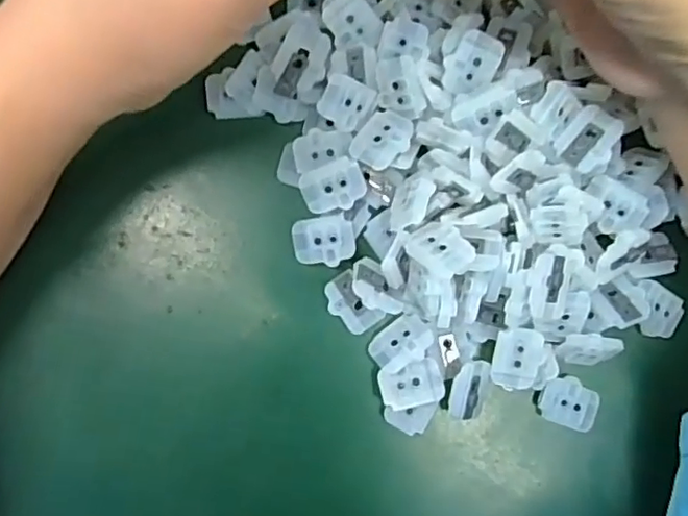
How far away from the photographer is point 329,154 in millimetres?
218

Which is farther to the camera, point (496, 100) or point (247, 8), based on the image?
point (496, 100)

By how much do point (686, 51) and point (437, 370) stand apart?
12.4cm

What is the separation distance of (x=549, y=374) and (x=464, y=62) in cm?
11.4

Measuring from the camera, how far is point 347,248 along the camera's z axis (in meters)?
0.22

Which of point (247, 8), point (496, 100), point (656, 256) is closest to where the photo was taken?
point (247, 8)

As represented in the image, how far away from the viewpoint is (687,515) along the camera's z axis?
0.21 m

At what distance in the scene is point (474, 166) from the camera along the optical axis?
0.21 m

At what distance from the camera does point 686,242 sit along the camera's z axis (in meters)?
0.23

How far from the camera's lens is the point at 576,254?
0.22 metres

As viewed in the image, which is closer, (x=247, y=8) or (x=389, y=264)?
(x=247, y=8)

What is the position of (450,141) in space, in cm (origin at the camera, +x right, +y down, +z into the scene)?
(3.5, -3.9, 20.6)

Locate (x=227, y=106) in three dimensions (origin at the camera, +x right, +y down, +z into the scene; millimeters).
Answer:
(-41, -54, 220)

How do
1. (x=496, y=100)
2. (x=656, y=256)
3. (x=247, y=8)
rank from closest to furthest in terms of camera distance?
1. (x=247, y=8)
2. (x=496, y=100)
3. (x=656, y=256)

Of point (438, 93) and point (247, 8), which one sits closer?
point (247, 8)

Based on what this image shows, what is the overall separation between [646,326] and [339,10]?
16.0 centimetres

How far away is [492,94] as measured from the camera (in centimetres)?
20.7

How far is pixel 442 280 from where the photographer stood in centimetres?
20.5

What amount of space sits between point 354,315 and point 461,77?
3.56 inches

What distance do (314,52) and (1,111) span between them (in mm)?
103

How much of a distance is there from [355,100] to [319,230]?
0.153 feet

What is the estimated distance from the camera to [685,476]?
215 mm

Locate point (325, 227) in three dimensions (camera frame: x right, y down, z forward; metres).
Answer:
(-0.006, -0.011, 0.218)
